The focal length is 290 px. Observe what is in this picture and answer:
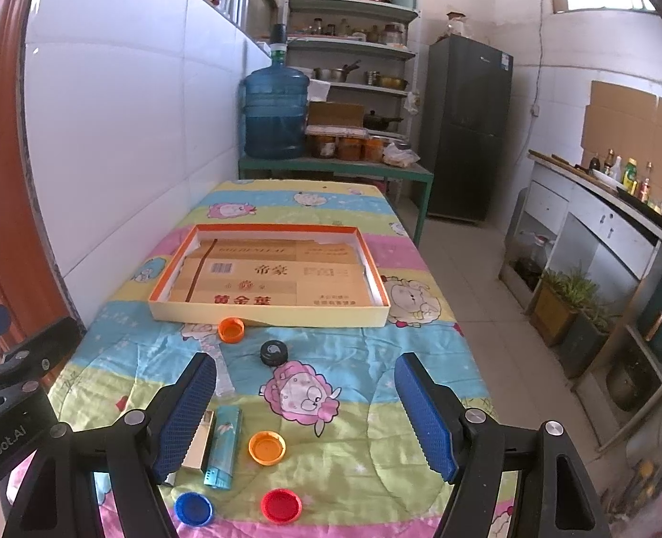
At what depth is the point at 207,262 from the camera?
1.421 feet

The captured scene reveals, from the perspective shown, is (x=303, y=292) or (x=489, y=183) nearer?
(x=303, y=292)

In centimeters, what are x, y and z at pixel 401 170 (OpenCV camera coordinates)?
(29.6, -40.4, 114.1)

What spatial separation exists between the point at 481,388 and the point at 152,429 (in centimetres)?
32.9

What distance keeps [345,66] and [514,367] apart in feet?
7.442

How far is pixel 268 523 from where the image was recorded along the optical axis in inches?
6.12

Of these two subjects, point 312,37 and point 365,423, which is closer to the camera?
point 365,423

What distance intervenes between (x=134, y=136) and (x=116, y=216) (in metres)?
0.146

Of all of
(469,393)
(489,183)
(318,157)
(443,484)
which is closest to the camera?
(443,484)

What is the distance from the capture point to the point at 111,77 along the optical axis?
0.271 m

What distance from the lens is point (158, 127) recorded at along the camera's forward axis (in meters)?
0.454

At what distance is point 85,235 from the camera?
0.963ft

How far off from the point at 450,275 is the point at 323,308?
4.454 ft

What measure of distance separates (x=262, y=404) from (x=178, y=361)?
109 mm

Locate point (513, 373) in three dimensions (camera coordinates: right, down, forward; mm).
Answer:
(736, 403, 951)

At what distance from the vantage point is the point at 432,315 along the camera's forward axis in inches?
15.41

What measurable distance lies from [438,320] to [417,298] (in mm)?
53

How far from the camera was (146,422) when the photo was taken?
6.3 cm

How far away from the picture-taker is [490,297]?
1.377m

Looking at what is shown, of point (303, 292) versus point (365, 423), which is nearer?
point (365, 423)

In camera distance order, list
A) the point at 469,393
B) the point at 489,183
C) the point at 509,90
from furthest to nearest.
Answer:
1. the point at 489,183
2. the point at 509,90
3. the point at 469,393

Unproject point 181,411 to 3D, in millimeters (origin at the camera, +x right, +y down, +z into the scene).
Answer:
(-46, 44, 75)

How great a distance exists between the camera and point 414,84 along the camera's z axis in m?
1.845
